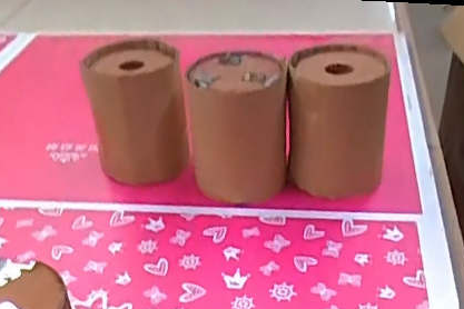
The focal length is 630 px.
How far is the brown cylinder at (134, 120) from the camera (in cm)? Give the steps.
Opposite edges: (134, 39), (134, 185)
True span ~ 13.7 cm
Span in pixels = 185 - 39 = 146 px
Depth = focal length * true span / span in pixels = 630 * 13.7 / 146 = 59.1 cm
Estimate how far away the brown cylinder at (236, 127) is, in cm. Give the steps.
Opposite edges: (236, 50), (236, 203)
True span ~ 13.2 cm
Span in pixels = 203 - 50 = 153 px
Depth = focal length * true span / span in pixels = 630 * 13.2 / 153 = 54.4 cm
